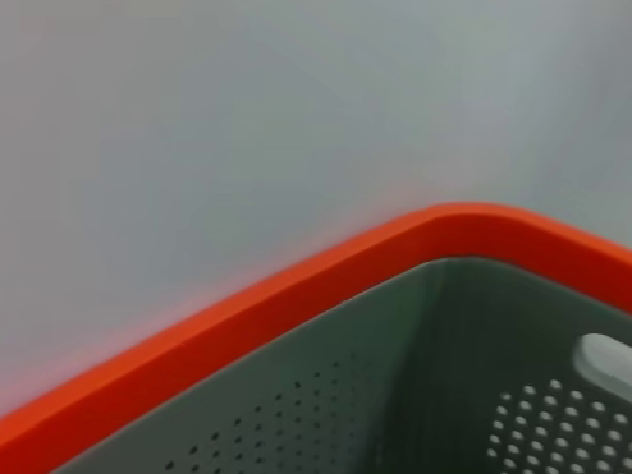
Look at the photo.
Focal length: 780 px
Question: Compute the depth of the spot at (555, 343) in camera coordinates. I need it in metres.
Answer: about 0.342 metres

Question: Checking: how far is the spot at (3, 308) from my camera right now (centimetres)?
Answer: about 22.3 centimetres

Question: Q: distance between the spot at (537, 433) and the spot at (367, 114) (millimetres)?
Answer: about 178 millimetres

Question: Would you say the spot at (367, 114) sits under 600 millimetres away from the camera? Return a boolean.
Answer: true

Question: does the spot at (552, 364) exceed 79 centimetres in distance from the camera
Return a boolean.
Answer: false

